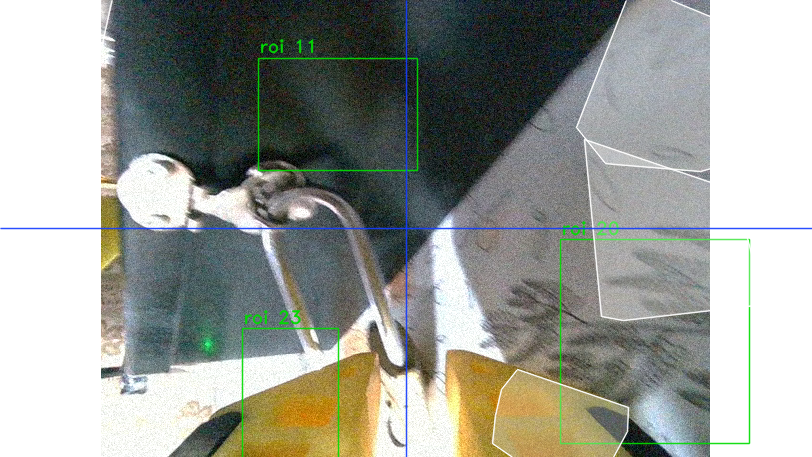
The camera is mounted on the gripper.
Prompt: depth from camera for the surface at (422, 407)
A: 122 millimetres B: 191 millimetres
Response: A

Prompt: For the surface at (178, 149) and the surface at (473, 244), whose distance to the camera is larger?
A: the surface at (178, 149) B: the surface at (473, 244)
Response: B

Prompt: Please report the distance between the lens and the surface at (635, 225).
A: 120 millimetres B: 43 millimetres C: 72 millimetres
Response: C

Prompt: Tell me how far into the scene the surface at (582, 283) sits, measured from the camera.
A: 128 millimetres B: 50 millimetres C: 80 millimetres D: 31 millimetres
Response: C

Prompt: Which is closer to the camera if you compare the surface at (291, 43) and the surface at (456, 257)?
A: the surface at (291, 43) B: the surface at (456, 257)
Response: A

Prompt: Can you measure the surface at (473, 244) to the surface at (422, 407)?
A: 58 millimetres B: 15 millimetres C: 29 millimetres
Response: A

